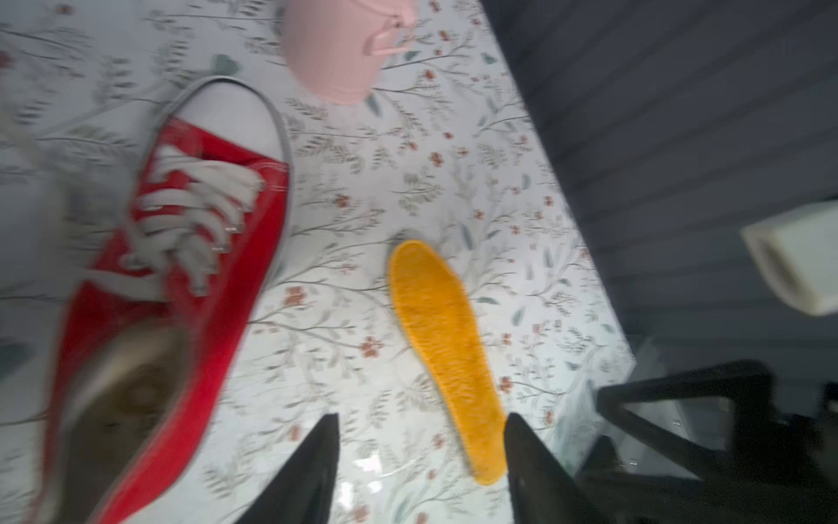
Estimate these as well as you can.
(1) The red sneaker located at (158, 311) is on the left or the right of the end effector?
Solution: Left
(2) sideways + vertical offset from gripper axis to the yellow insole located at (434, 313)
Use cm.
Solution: Right 1.6 cm, then down 8.0 cm
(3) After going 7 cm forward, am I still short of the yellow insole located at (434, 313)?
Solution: Yes
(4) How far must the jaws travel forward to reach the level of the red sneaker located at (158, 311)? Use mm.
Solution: About 56 mm
